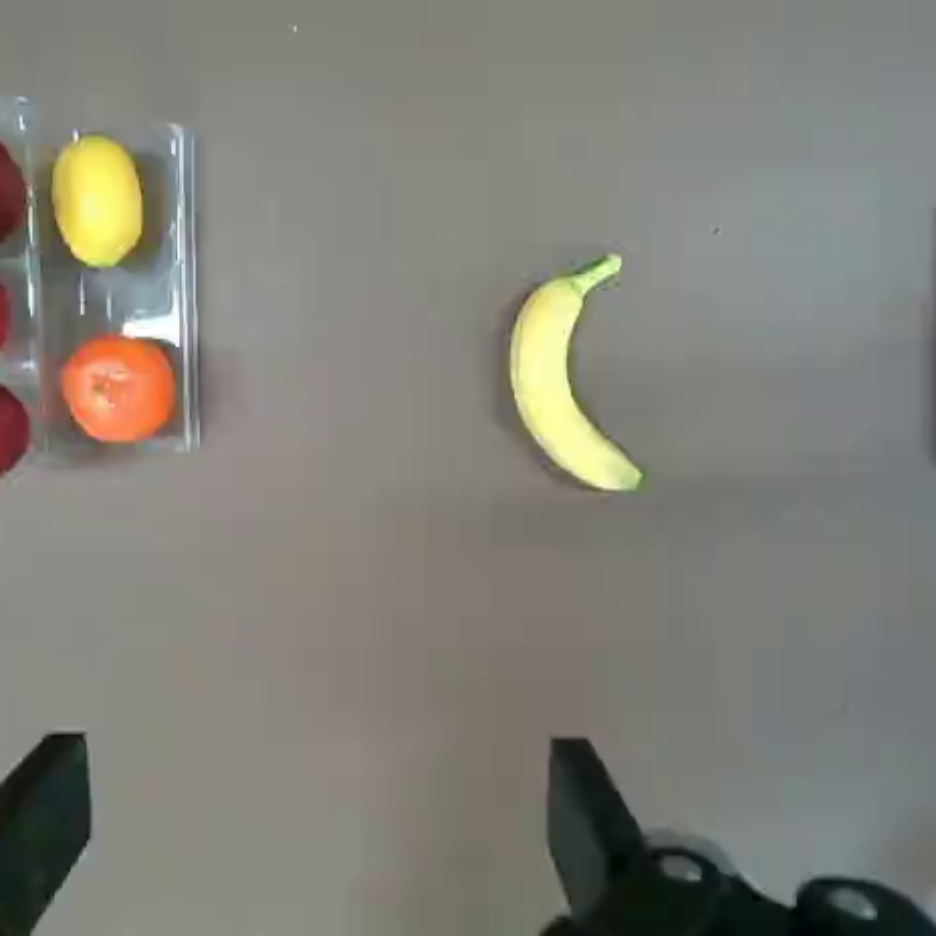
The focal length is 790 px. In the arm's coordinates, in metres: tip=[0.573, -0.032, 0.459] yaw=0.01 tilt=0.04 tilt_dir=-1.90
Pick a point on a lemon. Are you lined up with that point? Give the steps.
Lemon: pixel (93, 176)
Spot straight below the gripper: (371, 465)
Offset right in the image: about -0.172 m
Offset up in the image: about 0.196 m
Image right, in the arm's axes = (cos(yaw), sin(yaw)) = (cos(0.01), sin(0.01)) = (1.000, 0.010)
Image up, in the arm's axes = (-sin(yaw), cos(yaw)) = (-0.010, 1.000)
Move = offset right * image right + offset up * image up = -0.172 * (1.000, 0.010) + 0.196 * (-0.010, 1.000) = (-0.174, 0.194) m
Goal = tip + move = (0.573, -0.032) + (-0.174, 0.194) = (0.399, 0.162) m
Distance to move = sqrt((-0.174)^2 + 0.194^2) = 0.261 m
Lined up (within 0.02 m)? 0.261 >= 0.02, so no
